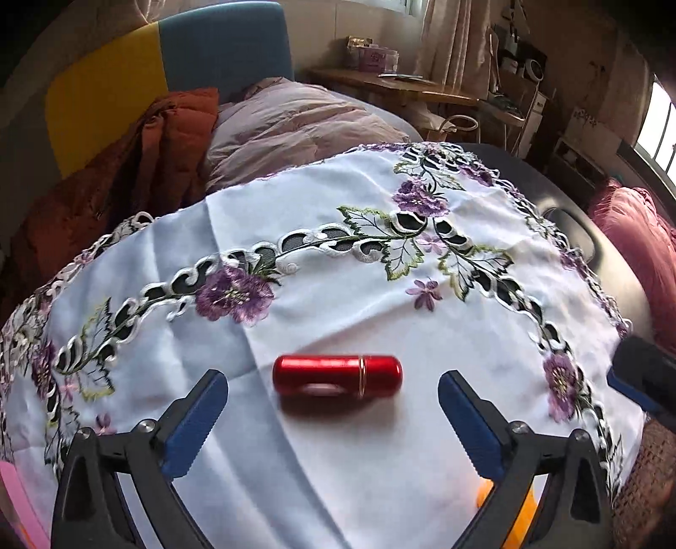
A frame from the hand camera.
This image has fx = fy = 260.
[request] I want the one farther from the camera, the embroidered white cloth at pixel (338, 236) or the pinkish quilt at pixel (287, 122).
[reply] the pinkish quilt
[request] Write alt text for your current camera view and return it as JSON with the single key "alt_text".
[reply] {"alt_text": "Gripper view of a glossy red cylinder on a floral embroidered tablecloth in a bedroom"}
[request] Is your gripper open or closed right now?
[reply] My gripper is open.
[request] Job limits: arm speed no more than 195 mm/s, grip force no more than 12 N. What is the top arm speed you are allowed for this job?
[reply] 195 mm/s
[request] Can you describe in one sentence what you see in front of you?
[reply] A shiny red cylinder with a thin metallic band lies on a white cloth embroidered with purple flowers, with a bed and a wooden desk in the room behind it.
